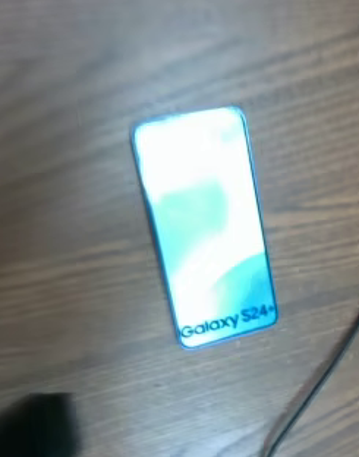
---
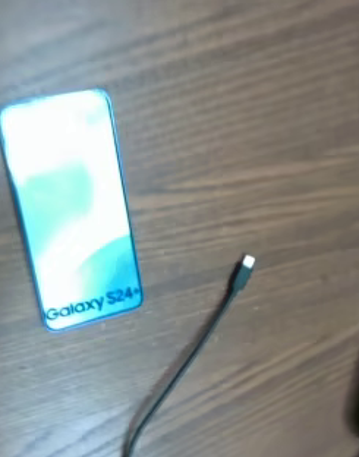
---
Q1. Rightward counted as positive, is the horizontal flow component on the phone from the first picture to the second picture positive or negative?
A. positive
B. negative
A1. B

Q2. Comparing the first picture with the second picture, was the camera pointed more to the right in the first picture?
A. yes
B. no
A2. B

